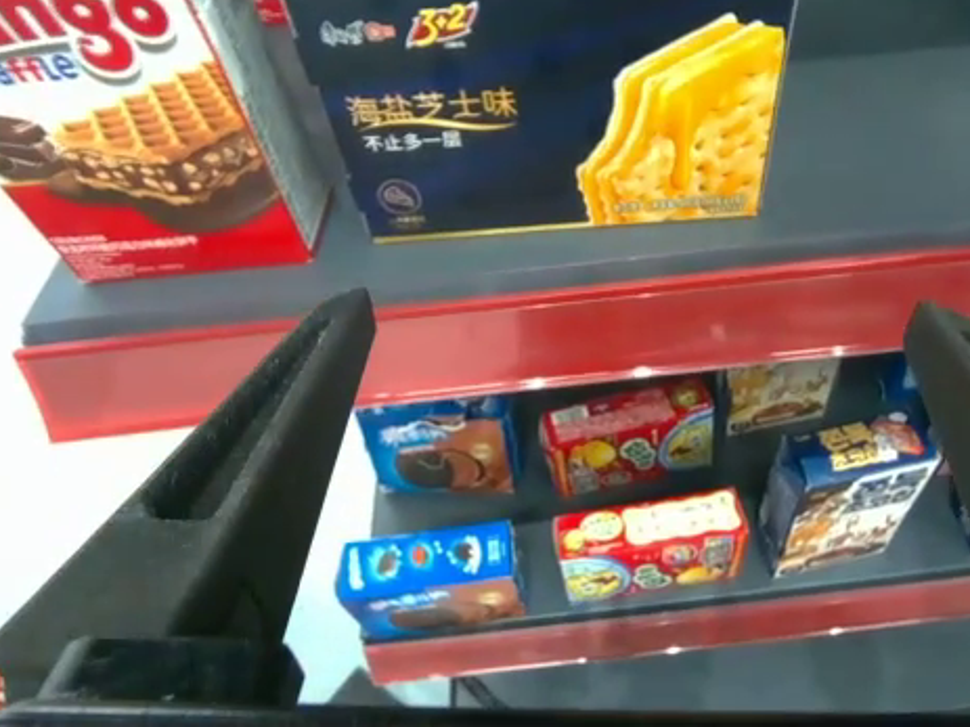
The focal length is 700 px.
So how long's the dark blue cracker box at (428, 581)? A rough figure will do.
approx. 134 millimetres
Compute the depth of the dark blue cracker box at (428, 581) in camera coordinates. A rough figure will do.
approx. 521 millimetres
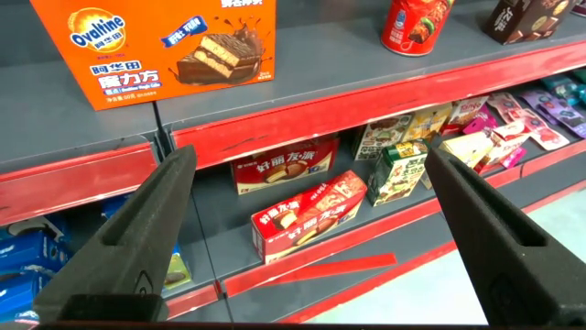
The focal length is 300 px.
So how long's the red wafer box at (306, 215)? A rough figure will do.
approx. 260 millimetres
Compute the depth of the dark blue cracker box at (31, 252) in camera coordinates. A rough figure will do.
approx. 458 millimetres
